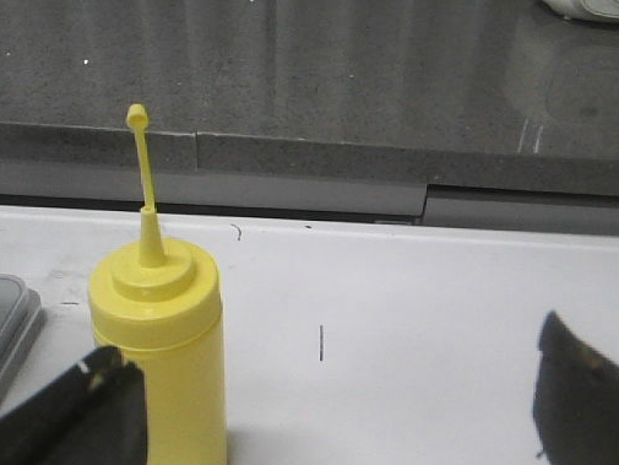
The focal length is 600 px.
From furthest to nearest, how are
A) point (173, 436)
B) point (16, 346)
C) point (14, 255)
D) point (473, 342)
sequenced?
point (14, 255), point (473, 342), point (16, 346), point (173, 436)

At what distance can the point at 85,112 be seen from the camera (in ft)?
1.87

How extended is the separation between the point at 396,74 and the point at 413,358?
0.36 m

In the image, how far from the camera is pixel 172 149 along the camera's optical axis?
0.56m

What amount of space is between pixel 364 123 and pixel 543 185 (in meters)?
0.18

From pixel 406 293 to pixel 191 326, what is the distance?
0.950 ft

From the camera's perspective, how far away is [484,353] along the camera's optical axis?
0.48 metres

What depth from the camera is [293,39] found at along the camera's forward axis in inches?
30.20

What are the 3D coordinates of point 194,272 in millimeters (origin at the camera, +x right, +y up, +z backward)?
(-55, -19, -289)

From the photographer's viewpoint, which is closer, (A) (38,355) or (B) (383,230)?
(A) (38,355)

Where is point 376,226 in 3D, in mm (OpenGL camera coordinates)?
(68, 6, -610)

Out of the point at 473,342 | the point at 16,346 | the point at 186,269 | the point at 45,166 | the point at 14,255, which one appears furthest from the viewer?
the point at 45,166

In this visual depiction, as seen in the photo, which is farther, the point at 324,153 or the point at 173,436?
the point at 324,153

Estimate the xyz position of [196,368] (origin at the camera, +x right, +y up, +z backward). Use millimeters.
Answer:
(-54, -66, -296)

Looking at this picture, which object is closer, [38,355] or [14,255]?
[38,355]

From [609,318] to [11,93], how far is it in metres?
0.59

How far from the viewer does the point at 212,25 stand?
0.79 meters

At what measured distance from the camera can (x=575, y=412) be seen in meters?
0.09

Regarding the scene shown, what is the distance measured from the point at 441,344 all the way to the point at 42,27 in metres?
0.60

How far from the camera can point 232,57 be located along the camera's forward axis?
0.71 meters

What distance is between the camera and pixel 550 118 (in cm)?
62.2

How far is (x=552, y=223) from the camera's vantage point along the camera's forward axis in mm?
617

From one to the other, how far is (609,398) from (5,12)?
86.4cm
